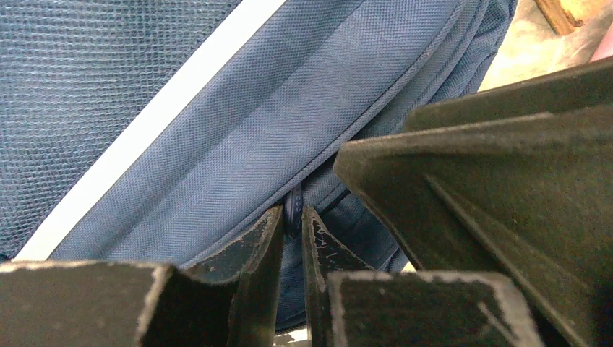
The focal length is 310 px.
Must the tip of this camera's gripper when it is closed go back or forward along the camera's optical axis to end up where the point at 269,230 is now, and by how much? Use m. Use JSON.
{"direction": "back", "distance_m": 0.042}

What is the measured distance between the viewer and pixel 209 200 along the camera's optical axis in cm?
12.8

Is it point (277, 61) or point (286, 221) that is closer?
point (277, 61)

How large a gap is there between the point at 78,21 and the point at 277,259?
0.102 meters

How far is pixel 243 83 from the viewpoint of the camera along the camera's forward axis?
108 millimetres

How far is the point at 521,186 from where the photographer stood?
0.066 metres

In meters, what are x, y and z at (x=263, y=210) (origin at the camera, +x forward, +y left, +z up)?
(0.129, 0.017, -0.014)

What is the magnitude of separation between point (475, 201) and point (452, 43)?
9.0 centimetres

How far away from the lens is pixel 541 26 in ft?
0.670

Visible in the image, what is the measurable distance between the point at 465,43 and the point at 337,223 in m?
0.105

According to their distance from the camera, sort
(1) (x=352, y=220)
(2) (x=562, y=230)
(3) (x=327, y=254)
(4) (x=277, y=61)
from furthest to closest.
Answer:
(1) (x=352, y=220)
(4) (x=277, y=61)
(3) (x=327, y=254)
(2) (x=562, y=230)

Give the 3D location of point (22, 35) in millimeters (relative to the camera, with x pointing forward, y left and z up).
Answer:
(88, 80, 40)

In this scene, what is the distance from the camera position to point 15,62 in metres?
0.090

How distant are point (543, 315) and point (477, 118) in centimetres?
7.3

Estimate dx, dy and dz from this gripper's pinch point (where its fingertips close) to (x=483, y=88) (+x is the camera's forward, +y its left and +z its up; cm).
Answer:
(5.7, -12.5, 7.6)

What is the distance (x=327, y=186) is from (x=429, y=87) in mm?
64

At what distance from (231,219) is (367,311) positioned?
0.104m

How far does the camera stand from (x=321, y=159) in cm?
12.2

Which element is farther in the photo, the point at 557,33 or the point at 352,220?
the point at 557,33

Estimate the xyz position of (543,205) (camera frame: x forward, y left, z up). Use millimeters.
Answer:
(64, -49, -6)

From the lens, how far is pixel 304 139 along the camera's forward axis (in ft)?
0.386

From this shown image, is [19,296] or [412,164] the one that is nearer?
[19,296]

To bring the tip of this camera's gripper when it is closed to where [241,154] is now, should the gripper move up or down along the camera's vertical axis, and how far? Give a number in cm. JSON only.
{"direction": "up", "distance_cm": 2.6}

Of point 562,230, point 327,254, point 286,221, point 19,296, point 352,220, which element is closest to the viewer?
point 19,296

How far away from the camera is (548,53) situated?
0.209 m

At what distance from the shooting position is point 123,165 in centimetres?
11.2

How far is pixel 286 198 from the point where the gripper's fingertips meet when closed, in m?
0.017
